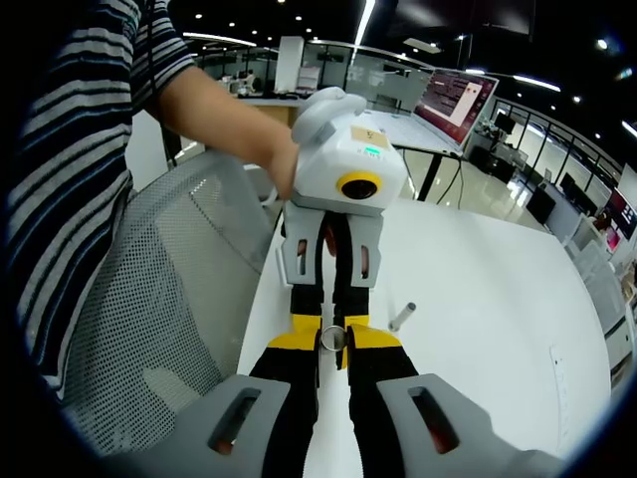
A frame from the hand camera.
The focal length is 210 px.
Range to the surface at 375,87 in inches? Reply in plain English. It's 169.4 in away.
Which has the larger depth value, the surface at 178,192 or the surface at 356,179? Reply in plain English. The surface at 178,192 is farther.
Estimate the real-world distance between the surface at 341,380 and the surface at 323,100. (Unit: inches) Reply in plain English. It's about 10.4 in.
Out of the surface at 364,89 and the surface at 323,100, which is closer in? Reply in plain English. The surface at 323,100 is closest.
